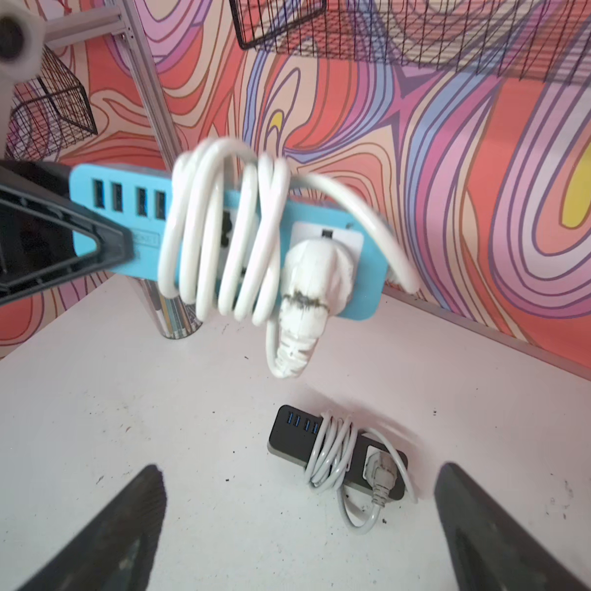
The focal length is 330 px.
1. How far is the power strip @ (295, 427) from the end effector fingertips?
12in.
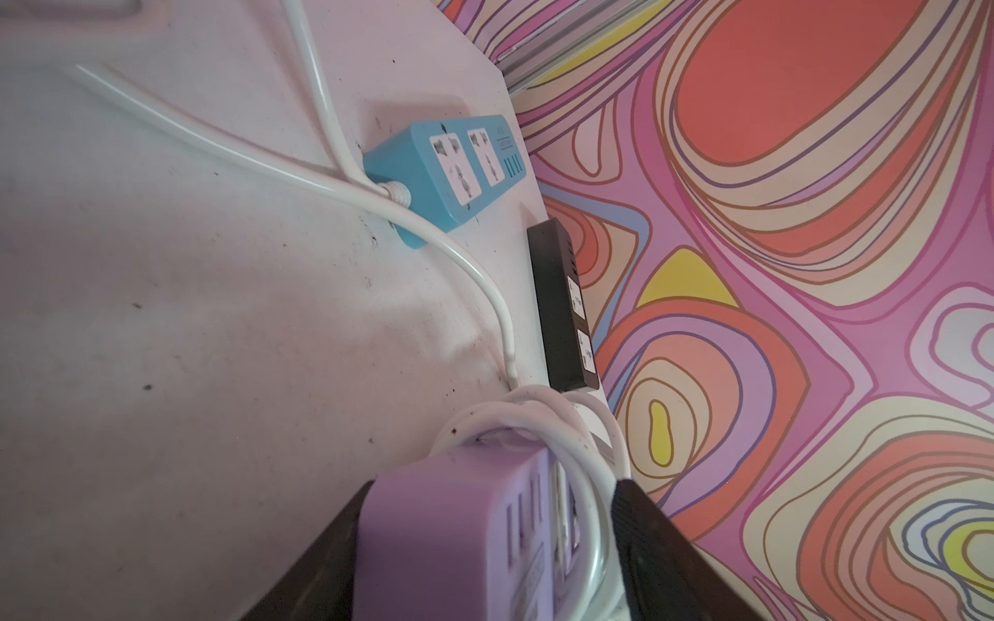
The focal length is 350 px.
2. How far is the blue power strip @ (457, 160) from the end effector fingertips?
6in.
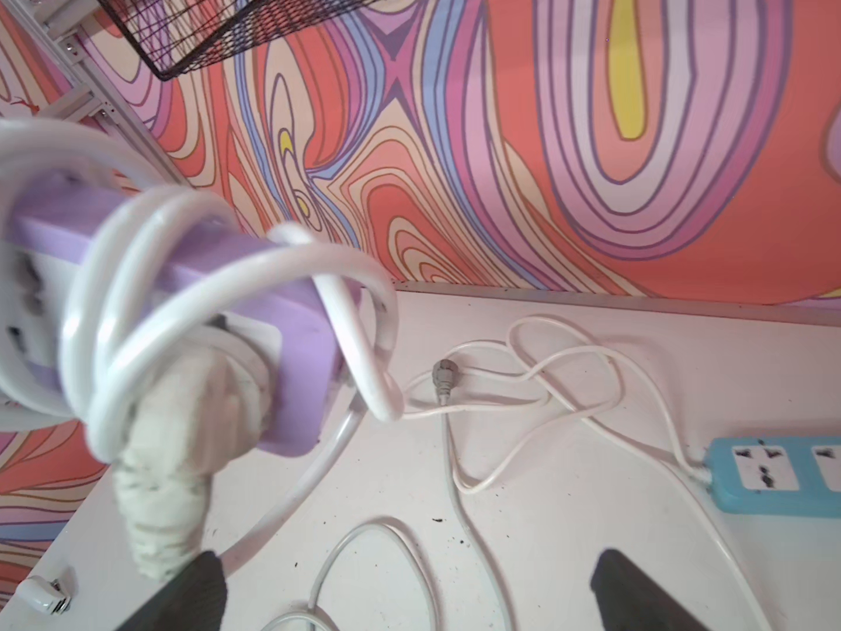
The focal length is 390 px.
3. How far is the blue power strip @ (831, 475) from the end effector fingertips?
15in.
